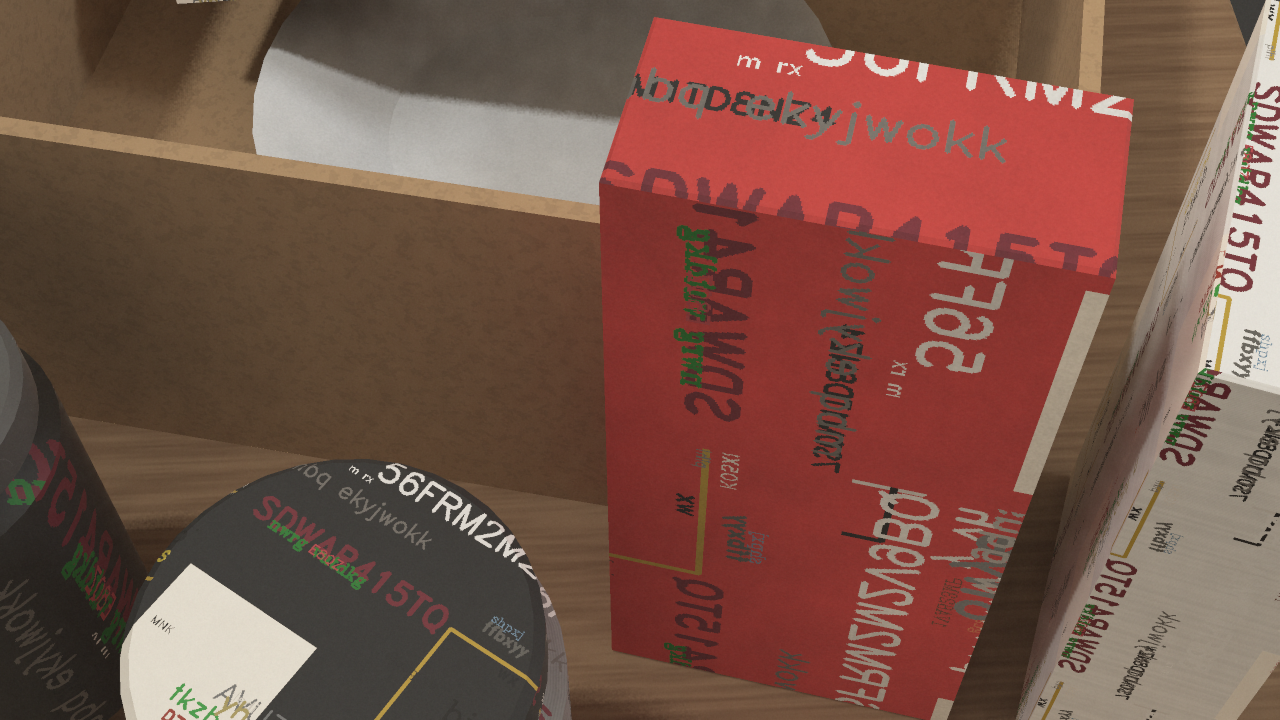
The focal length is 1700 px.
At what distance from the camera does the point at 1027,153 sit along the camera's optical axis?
0.935ft

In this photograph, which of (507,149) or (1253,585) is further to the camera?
(507,149)

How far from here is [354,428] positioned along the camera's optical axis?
44.8cm

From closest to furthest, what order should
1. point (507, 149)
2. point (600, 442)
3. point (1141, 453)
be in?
1. point (1141, 453)
2. point (600, 442)
3. point (507, 149)

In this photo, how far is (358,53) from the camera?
53.3 cm

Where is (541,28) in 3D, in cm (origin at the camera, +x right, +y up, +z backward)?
(-3.2, 10.7, -54.9)

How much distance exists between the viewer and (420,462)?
1.498 ft

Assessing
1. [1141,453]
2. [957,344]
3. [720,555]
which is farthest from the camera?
[720,555]

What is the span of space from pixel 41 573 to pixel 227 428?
0.106m

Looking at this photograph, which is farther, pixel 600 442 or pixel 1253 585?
pixel 600 442

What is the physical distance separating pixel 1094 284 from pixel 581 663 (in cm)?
20.1

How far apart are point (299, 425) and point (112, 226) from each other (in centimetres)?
8.3

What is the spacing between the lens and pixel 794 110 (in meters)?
0.291

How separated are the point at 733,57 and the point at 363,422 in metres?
0.185

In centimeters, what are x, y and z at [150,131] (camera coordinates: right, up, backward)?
(-15.3, 7.1, -52.9)

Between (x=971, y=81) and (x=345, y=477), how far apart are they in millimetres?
134

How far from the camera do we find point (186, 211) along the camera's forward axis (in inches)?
15.06

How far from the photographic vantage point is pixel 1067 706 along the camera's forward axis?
1.230ft

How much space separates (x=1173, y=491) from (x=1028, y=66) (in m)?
0.237

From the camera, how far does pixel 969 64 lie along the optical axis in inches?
21.50

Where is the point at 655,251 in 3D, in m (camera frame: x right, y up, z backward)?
(0.003, 0.019, -0.294)

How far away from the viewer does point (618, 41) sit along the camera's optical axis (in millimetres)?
546

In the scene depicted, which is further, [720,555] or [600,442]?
[600,442]
